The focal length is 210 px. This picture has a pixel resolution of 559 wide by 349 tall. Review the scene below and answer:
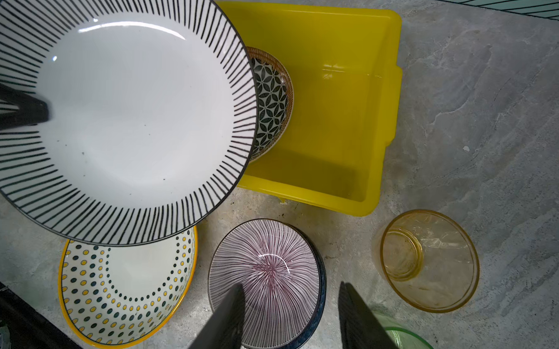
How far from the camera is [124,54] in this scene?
18.8 cm

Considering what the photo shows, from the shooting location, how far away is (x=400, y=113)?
1.045ft

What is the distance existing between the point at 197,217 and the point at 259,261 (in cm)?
11.5

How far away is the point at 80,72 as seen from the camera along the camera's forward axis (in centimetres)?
18.6

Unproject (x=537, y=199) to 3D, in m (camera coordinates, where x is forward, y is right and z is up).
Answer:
(0.255, 0.335, -0.031)

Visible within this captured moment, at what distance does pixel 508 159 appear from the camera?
27.4cm

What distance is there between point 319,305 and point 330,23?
31.9 centimetres

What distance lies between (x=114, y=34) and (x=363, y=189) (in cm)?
26.2

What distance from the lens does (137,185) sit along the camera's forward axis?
197 mm

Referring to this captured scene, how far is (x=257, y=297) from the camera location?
0.245 m

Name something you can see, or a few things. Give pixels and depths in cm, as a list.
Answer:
- purple-striped bowl (267, 282): 25.1 cm

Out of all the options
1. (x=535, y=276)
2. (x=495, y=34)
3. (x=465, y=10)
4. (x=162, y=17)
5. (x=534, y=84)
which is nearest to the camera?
(x=162, y=17)

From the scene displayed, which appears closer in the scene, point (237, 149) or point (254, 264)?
point (237, 149)

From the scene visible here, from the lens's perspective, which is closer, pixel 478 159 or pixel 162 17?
pixel 162 17

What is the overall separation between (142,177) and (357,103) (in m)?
0.301

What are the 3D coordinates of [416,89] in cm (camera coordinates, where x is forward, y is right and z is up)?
(32.5, 21.8, 12.7)

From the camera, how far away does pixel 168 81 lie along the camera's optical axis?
194 millimetres

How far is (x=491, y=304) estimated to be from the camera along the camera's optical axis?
23.6 centimetres
